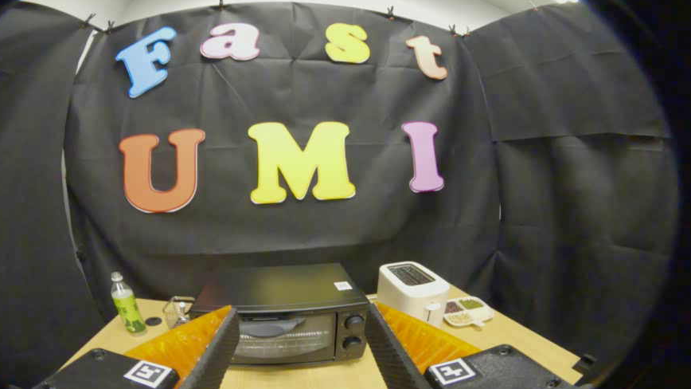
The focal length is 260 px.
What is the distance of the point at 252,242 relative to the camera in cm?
74.8

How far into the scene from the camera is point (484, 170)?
104.4cm

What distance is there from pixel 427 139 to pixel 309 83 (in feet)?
1.66

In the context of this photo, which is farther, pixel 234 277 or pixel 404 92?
pixel 404 92

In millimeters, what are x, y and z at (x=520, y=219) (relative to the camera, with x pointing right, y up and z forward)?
(769, -103, 942)

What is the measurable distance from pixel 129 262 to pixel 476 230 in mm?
1346

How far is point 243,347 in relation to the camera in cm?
38.5

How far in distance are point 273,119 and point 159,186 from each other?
46.3cm

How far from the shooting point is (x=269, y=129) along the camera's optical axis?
2.718 feet

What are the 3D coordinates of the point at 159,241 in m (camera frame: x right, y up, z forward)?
(-0.579, -0.162, 0.656)

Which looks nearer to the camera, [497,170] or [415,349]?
[415,349]

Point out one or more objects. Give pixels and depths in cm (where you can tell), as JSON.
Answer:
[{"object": "black toaster oven", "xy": [291, 314], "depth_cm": 38.0}, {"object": "small wire holder", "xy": [175, 311]}, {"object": "small divided dish", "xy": [467, 310], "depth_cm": 59.2}, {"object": "green bottle", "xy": [127, 304], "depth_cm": 39.5}, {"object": "white pop-up toaster", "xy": [412, 288], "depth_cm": 50.9}]

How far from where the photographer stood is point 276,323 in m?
0.37

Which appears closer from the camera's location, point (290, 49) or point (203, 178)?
point (203, 178)

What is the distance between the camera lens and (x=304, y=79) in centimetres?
88.3

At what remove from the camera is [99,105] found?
1.908ft

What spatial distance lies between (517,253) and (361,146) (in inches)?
33.54

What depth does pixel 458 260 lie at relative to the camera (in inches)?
39.46
